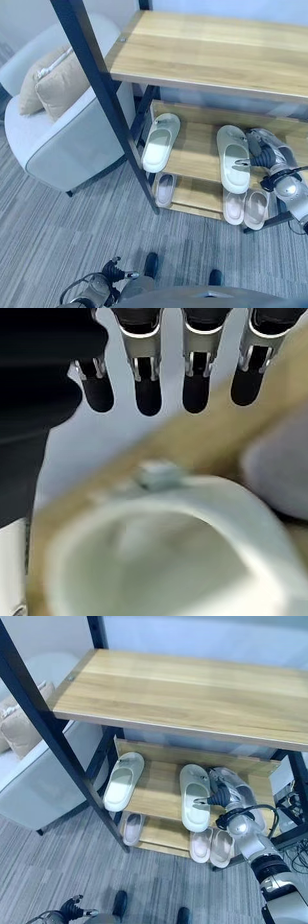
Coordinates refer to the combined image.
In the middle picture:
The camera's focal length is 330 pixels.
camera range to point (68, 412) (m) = 0.061
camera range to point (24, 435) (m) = 0.057
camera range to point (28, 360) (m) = 0.052
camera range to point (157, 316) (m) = 0.115
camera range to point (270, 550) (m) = 0.158
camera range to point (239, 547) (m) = 0.150
